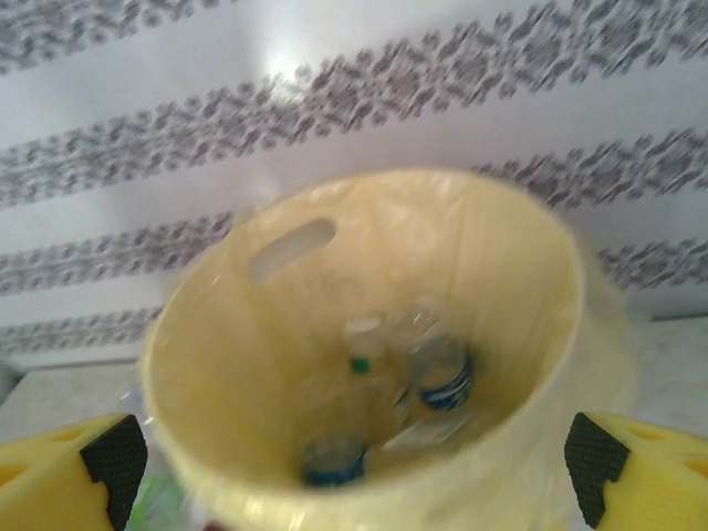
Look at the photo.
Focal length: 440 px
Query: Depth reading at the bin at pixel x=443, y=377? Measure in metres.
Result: The bin at pixel x=443, y=377 lies at roughly 0.419m from the camera.
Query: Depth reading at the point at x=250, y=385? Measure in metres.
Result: The point at x=250, y=385 lies at roughly 0.350m from the camera.
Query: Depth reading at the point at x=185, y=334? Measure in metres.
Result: The point at x=185, y=334 lies at roughly 0.289m from the camera.
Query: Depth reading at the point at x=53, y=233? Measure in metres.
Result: The point at x=53, y=233 lies at roughly 0.573m from the camera.
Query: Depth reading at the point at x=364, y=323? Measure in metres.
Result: The point at x=364, y=323 lies at roughly 0.434m from the camera.
